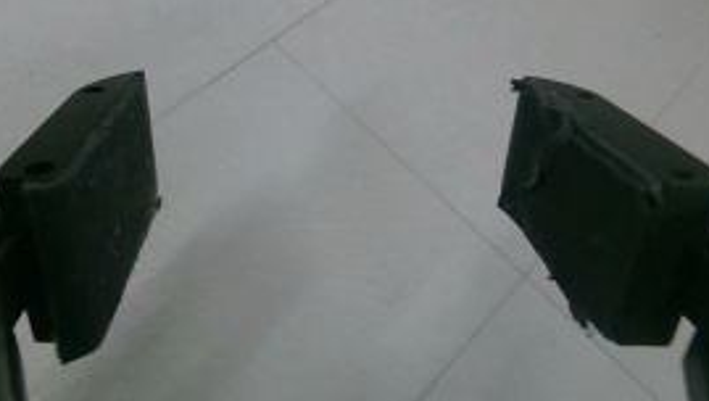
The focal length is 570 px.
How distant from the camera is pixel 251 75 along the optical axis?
15.5 centimetres

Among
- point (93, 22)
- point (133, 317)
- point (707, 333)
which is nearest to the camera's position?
point (707, 333)

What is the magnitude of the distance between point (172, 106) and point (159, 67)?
0.01 meters

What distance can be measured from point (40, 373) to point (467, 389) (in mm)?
93

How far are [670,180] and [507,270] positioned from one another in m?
0.07

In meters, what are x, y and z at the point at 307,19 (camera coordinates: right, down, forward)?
(-0.014, -0.054, 0.167)

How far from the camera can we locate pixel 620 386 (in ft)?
0.47

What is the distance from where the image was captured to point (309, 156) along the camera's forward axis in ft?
0.49

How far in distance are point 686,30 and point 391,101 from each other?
10.7cm

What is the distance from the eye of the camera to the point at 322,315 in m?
0.13

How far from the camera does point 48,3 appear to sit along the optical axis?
0.15 m

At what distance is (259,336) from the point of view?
0.422 feet

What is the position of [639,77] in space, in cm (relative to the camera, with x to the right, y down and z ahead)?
(8.6, -3.8, 18.2)

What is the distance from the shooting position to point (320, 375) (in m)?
0.13

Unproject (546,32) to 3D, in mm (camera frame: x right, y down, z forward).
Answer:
(60, -53, 183)

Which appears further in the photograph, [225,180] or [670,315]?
[225,180]

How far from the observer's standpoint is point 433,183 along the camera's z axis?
15.4cm

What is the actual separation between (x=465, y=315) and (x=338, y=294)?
3.1cm

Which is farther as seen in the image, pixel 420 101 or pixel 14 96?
pixel 420 101

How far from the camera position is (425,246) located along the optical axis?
146 mm

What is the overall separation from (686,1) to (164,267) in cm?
19.0

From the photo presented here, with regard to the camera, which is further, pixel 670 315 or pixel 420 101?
pixel 420 101

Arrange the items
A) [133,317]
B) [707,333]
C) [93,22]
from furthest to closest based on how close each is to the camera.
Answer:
[93,22] → [133,317] → [707,333]
